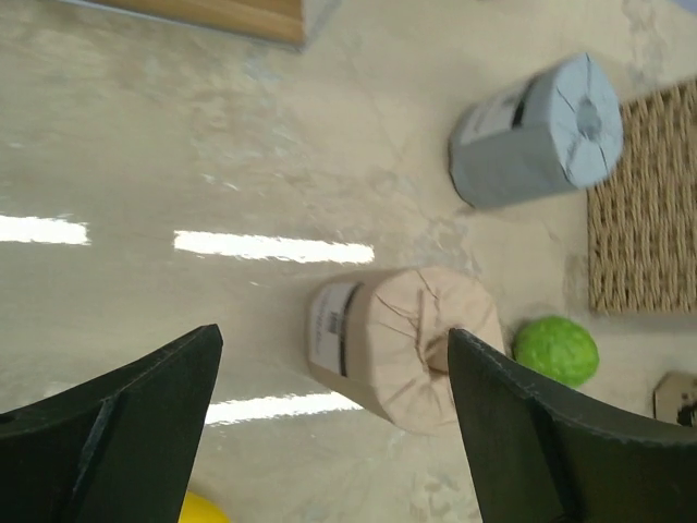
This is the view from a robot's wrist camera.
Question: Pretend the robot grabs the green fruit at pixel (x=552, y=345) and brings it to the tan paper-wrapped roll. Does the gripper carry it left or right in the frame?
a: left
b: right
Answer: a

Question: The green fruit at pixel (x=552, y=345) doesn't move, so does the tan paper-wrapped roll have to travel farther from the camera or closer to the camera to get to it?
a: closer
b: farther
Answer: b

